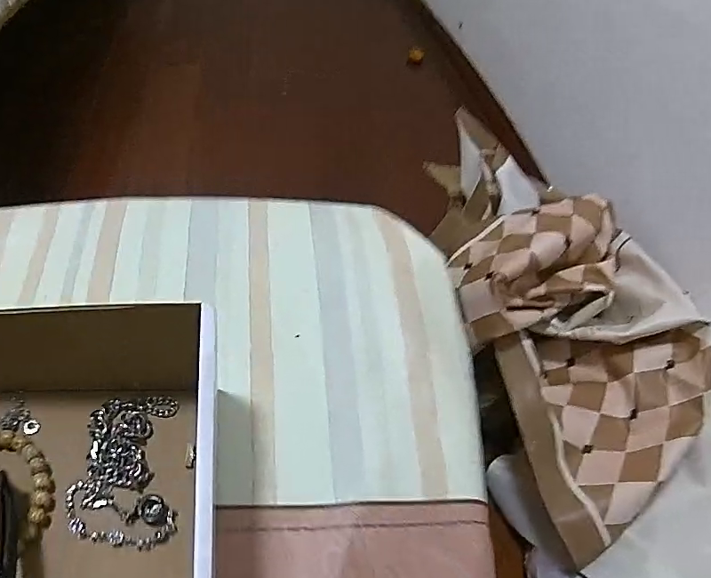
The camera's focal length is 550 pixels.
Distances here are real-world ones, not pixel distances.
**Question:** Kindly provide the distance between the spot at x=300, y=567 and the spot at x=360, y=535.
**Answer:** about 1.3 inches

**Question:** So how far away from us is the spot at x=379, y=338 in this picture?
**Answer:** about 12.1 inches

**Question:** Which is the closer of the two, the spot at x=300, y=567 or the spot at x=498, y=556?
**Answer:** the spot at x=300, y=567

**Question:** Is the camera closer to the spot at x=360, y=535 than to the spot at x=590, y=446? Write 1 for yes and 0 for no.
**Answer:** 1

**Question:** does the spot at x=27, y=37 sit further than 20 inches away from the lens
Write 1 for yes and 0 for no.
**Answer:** 1

